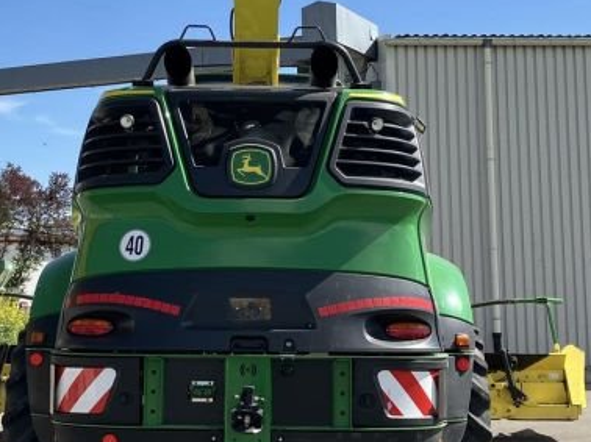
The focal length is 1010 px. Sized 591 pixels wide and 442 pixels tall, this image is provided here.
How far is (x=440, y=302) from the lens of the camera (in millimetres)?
5128

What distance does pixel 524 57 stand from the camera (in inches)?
589

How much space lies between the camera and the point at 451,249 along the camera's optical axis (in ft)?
48.2

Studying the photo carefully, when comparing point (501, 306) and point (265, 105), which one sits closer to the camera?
point (265, 105)

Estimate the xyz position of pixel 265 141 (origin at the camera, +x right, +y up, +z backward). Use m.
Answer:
(-0.15, 0.41, -5.11)

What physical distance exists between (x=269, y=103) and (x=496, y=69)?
1030 cm

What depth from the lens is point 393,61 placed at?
48.4 feet

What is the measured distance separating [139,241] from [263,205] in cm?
63

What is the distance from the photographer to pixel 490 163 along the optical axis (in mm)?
14729

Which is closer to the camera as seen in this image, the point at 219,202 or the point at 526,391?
the point at 219,202

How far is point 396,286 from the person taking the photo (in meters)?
4.91

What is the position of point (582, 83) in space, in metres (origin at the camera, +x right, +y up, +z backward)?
(4.28, 2.06, -15.07)

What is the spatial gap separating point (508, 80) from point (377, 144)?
10.3 metres

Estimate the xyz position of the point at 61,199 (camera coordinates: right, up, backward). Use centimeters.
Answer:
(-1028, 97, -4423)

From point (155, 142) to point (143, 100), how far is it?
0.27 meters

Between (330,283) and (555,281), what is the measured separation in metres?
10.6

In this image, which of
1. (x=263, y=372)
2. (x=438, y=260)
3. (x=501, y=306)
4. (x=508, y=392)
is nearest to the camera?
(x=263, y=372)

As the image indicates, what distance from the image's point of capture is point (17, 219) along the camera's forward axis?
44.7m

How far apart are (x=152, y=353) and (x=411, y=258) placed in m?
1.35

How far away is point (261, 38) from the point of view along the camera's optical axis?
6.44 meters

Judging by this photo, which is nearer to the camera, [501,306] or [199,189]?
[199,189]

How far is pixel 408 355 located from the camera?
479cm

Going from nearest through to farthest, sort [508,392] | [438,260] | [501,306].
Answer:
[438,260] → [508,392] → [501,306]
